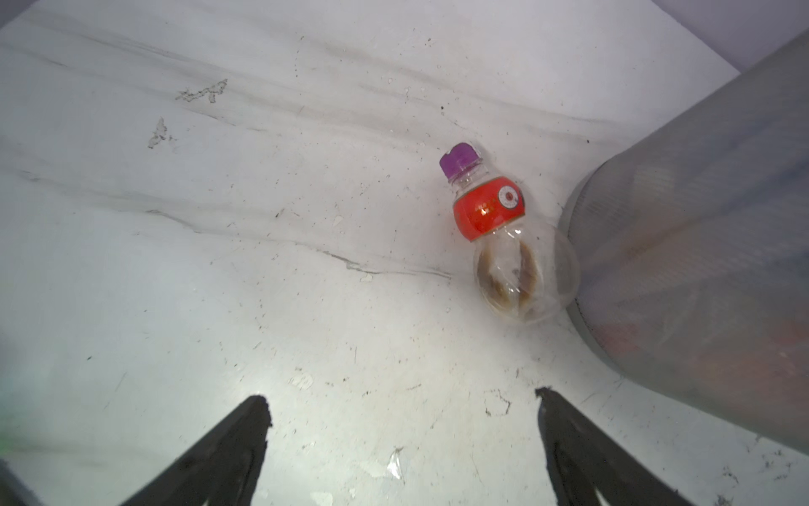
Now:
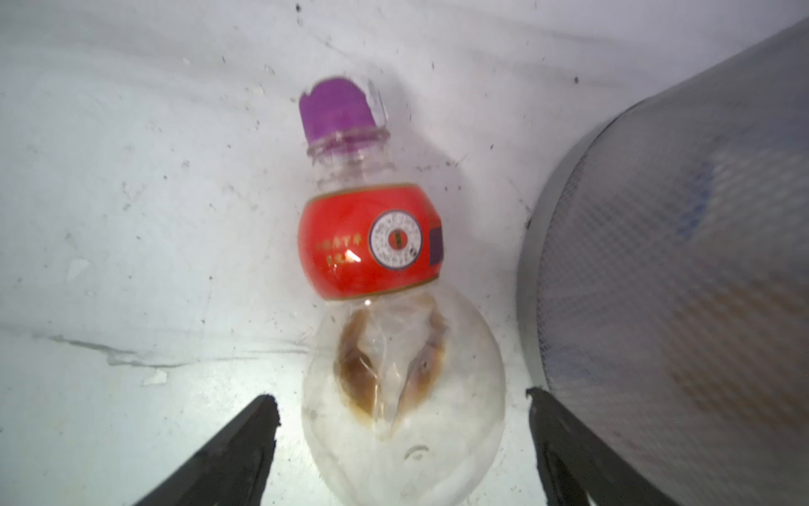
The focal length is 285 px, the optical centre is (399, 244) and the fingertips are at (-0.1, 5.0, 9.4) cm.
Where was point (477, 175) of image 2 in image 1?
[533, 188]
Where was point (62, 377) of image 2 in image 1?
[326, 271]
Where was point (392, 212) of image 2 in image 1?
[504, 186]
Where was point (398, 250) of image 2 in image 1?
[510, 200]
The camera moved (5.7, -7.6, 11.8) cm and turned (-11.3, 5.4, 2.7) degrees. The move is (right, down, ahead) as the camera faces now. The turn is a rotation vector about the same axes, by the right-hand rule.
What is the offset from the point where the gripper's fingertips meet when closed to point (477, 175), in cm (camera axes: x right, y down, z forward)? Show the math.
Match in image 1: (533, 188)
Lens distortion: small
Corrected for the turn = (533, 188) rotated by (11.3, -5.4, -2.7) degrees = (504, 124)
Parallax in y = 124 - 175 = -51 px
Pixels from centre = 124 - 244 = -120 px
Depth = (focal length · move down - pixels from centre · move ahead) / parallax = (285 · (-7.6) - (-120) · 11.8) / (-51) = (-2166 - (-1416)) / (-51) = -750 / (-51) = 14.7 cm
Right of the camera ≈ 4.0 cm
Down from the camera ≈ -3.3 cm
Offset = (right, down, depth) - fingertips = (4.0, -3.3, 14.7) - (-0.1, 5.0, 9.4) = (4.1, -8.3, 5.3) cm
Is that point where the fingertips would close? no
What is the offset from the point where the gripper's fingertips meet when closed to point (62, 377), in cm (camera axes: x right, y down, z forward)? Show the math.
Match in image 1: (326, 271)
Lens distortion: small
Corrected for the turn = (326, 271) rotated by (11.3, -5.4, -2.7) degrees = (297, 219)
Parallax in x = 297 - 62 = 235 px
Pixels from centre = 297 - 399 = -102 px
Depth = (focal length · move right - pixels from centre · move ahead) / parallax = (285 · 5.7 - (-102) · 11.8) / 235 = (1624.5 - (-1203.6)) / 235 = 2828.1 / 235 = 12.0 cm
Right of the camera ≈ -14.2 cm
Down from the camera ≈ 5.3 cm
Offset = (right, down, depth) - fingertips = (-14.2, 5.3, 12.0) - (-0.1, 5.0, 9.4) = (-14.1, 0.3, 2.6) cm
Is that point where the fingertips would close? no
